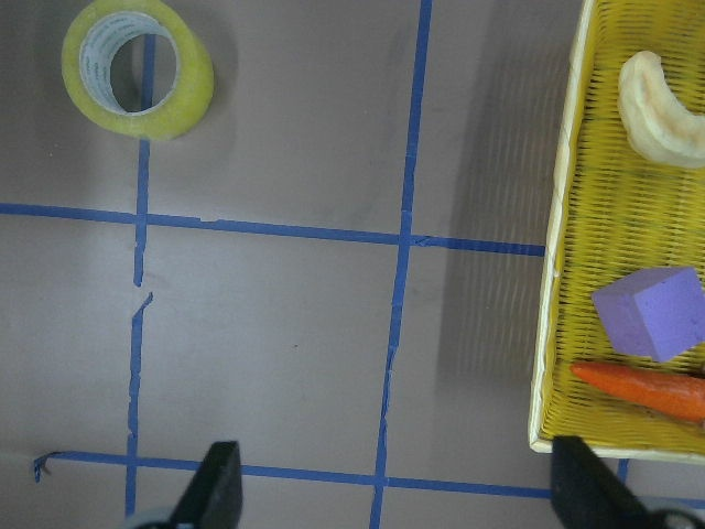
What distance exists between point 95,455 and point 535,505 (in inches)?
16.97

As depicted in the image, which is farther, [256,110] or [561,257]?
[256,110]

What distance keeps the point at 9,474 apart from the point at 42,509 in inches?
1.86

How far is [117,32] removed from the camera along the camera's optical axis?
427 millimetres

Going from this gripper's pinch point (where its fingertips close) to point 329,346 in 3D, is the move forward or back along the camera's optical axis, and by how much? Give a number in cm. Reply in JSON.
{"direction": "forward", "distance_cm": 31.9}

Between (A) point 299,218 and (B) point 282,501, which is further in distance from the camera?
(B) point 282,501

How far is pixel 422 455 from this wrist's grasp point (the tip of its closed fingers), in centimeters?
35.8

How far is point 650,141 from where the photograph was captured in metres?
0.41

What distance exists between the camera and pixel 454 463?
0.49 m

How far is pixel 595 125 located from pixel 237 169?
1.051 ft

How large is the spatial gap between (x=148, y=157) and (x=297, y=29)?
0.577 feet

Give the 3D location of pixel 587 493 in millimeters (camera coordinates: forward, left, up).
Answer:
(123, -56, -55)

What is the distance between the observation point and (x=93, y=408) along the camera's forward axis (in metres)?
0.49

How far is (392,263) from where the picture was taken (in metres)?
0.47

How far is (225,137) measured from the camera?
1.508ft

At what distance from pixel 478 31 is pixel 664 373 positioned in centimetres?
34.9

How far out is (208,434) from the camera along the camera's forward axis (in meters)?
0.49

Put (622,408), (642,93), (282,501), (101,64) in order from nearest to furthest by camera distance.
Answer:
1. (642,93)
2. (101,64)
3. (622,408)
4. (282,501)

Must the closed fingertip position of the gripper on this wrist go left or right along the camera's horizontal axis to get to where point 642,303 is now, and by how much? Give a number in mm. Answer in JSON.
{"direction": "right", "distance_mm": 215}

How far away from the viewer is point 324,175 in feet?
1.52

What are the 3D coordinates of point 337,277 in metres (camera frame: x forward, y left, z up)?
(0.472, 0.015, -0.010)

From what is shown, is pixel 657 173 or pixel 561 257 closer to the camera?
pixel 561 257

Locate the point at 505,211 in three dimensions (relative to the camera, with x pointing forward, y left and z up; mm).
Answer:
(465, -137, 50)

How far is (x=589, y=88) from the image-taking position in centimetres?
44.7

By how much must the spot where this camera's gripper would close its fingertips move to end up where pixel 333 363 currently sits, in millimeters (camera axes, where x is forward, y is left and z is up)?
(321, 32, -33)

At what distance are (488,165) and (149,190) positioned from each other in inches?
12.14

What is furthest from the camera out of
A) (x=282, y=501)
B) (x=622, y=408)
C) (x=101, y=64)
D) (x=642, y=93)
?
(x=282, y=501)
